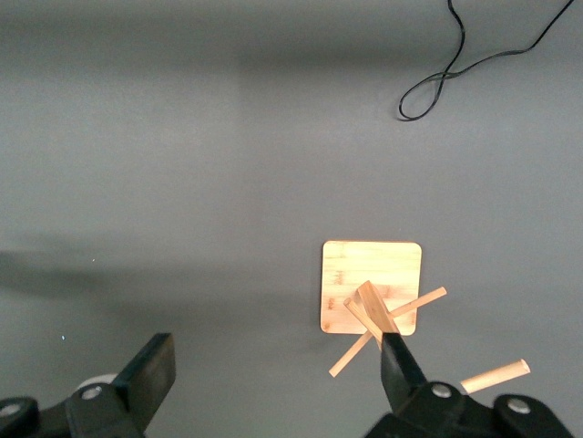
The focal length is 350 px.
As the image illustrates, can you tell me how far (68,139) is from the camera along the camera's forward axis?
58.5 cm

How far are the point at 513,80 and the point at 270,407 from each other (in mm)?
689

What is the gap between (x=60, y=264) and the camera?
2.019 feet

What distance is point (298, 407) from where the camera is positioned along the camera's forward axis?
639mm

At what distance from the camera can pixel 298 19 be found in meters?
0.548

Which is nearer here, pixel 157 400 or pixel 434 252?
pixel 157 400

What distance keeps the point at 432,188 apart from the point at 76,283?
63.6 cm

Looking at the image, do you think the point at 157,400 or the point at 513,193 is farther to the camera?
the point at 513,193

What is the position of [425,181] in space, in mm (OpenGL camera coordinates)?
(216, 64, -577)

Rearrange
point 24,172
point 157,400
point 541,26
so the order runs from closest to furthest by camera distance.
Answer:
point 157,400
point 541,26
point 24,172

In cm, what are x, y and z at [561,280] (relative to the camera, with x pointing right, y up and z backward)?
(45.4, -10.2, -59.2)

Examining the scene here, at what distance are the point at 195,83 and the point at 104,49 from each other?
15.7 centimetres

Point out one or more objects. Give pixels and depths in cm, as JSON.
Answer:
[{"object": "wooden rack", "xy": [373, 291], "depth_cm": 54.9}]

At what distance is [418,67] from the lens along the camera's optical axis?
1.813 feet

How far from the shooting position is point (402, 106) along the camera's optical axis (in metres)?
0.561

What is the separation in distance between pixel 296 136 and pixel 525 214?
0.400m

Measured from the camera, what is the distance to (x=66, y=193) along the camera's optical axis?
59.8cm

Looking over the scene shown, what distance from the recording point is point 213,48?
558 mm
